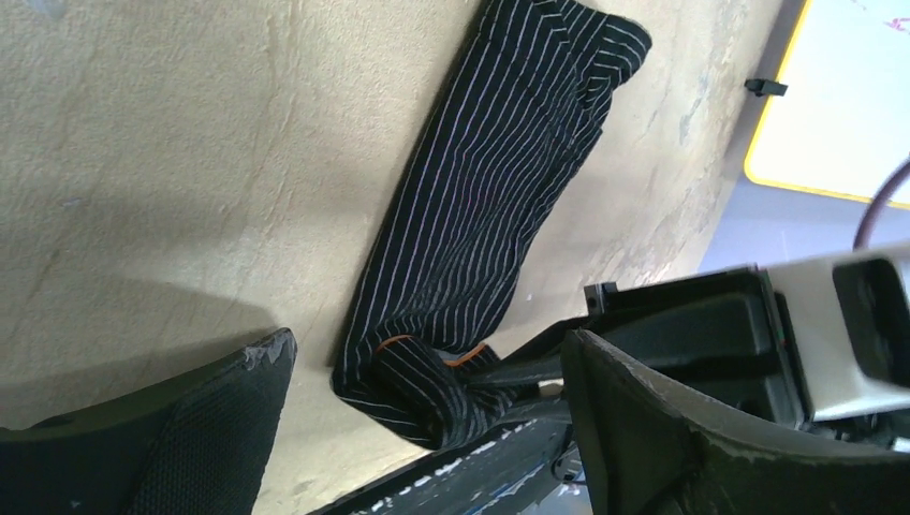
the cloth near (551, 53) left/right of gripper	right
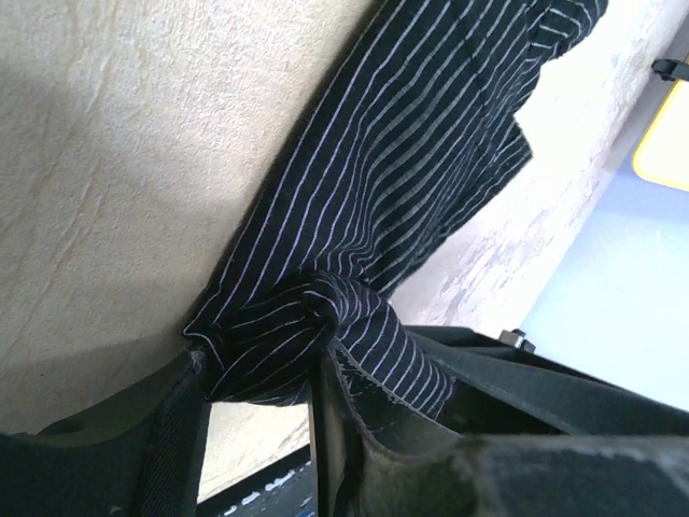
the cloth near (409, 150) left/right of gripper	right
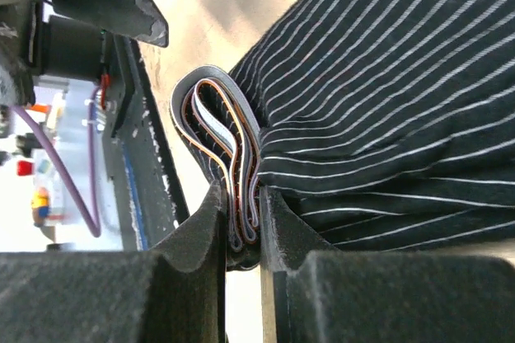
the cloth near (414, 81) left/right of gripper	right
